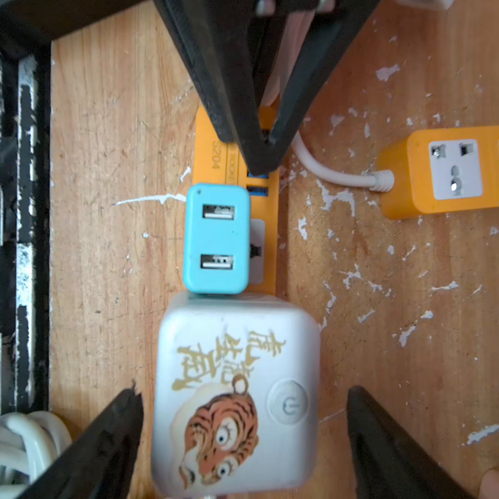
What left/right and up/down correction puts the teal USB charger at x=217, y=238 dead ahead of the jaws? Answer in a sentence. To face the teal USB charger at x=217, y=238 head-on, the hand should translate 1.1 cm to the left and 4.3 cm up.
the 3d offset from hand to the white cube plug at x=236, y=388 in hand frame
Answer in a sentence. For the tool tip to get to the white cube plug at x=236, y=388, move it 0.3 cm to the left, 1.1 cm up and 0.3 cm back.
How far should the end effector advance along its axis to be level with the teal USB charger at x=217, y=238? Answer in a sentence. The approach-axis offset between the TCP and the teal USB charger at x=217, y=238 is 3.3 cm.
